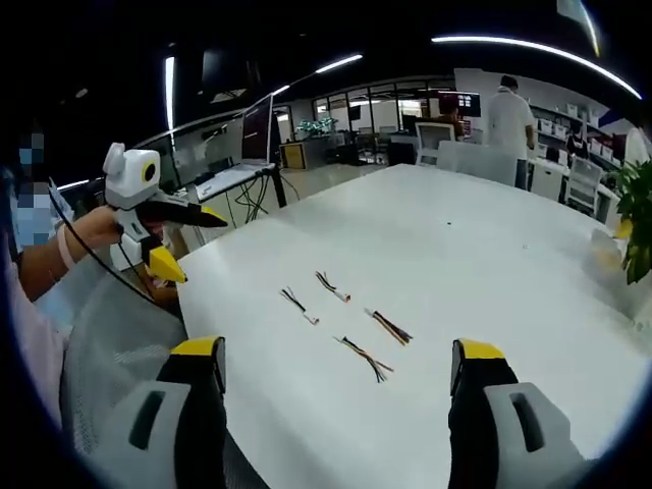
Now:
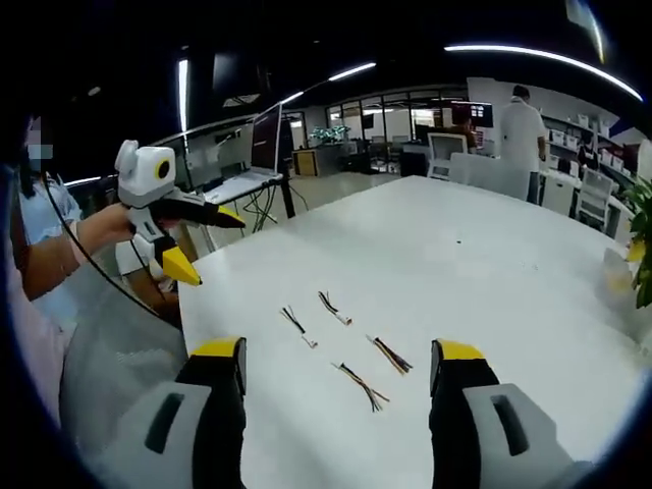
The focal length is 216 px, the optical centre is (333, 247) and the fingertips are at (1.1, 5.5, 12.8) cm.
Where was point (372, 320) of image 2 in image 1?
[370, 295]
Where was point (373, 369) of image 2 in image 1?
[374, 340]
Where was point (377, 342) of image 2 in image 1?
[376, 315]
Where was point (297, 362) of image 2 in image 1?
[300, 338]
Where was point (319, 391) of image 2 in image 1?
[323, 365]
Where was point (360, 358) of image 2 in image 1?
[360, 331]
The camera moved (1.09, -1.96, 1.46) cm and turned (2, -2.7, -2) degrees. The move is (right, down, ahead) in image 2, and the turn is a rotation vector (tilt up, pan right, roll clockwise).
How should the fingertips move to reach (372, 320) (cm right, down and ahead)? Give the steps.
Same point in image 1: (370, 295)
Lens distortion: too large to triangulate
Estimated depth ≈ 30.5 cm
Right of the camera ≈ 5.8 cm
Down from the camera ≈ 10.8 cm
From the fingertips = (right, down, depth) - fingertips = (5.8, 10.8, 30.5) - (1.1, 5.5, 12.8) = (4.7, 5.3, 17.7) cm
Between the fingers? no
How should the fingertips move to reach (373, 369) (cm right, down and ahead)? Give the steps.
Same point in image 1: (374, 340)
Lens distortion: too large to triangulate
Estimated depth ≈ 23.4 cm
Right of the camera ≈ 5.0 cm
Down from the camera ≈ 15.1 cm
From the fingertips = (right, down, depth) - fingertips = (5.0, 15.1, 23.4) - (1.1, 5.5, 12.8) = (3.9, 9.6, 10.6) cm
Between the fingers? no
